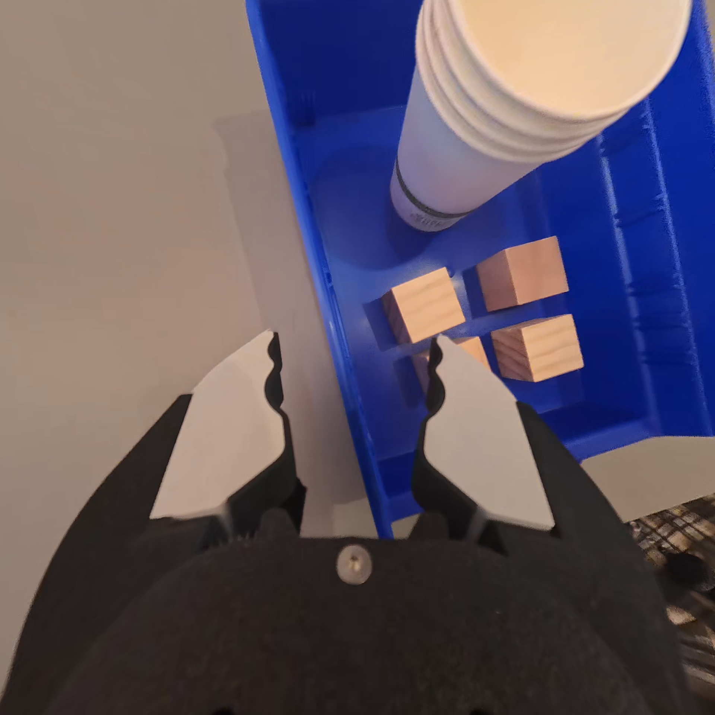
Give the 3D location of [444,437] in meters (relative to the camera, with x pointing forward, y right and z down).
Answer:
(0.077, 0.022, 0.020)

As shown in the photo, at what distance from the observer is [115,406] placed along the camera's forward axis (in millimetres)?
212

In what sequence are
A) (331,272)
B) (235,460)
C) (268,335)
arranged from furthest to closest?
(331,272)
(268,335)
(235,460)

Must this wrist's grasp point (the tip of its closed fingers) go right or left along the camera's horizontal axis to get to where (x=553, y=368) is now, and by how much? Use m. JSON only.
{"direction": "right", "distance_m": 0.135}

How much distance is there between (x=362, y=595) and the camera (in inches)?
1.79

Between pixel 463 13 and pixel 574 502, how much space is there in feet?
0.47

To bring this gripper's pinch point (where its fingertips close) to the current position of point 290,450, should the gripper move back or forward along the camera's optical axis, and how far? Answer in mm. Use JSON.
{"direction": "back", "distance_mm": 70}

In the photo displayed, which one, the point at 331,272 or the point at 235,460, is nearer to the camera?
the point at 235,460

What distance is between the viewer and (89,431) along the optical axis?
0.21 metres

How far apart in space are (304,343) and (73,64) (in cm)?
24.5

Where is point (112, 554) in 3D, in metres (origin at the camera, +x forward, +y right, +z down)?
(0.053, -0.043, 0.035)

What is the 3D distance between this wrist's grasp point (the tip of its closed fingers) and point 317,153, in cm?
16.7

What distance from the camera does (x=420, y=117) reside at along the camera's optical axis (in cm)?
13.8

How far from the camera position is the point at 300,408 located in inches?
8.97

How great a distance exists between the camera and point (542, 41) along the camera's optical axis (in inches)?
3.83

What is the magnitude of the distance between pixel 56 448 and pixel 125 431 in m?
0.05

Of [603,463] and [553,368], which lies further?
[603,463]

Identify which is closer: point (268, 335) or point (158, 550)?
point (158, 550)

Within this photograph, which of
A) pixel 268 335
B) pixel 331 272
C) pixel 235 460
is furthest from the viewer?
pixel 331 272

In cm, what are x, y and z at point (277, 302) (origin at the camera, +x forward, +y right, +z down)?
(22.4, -6.0, -4.1)

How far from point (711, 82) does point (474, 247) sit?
0.13m

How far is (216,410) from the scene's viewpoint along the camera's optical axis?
0.08m

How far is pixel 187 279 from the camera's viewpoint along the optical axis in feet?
0.71

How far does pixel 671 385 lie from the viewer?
191 millimetres

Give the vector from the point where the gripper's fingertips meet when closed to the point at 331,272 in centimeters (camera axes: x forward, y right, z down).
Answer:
(8.4, -1.8, -5.5)

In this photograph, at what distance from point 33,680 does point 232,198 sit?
0.24m

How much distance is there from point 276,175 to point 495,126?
0.16m
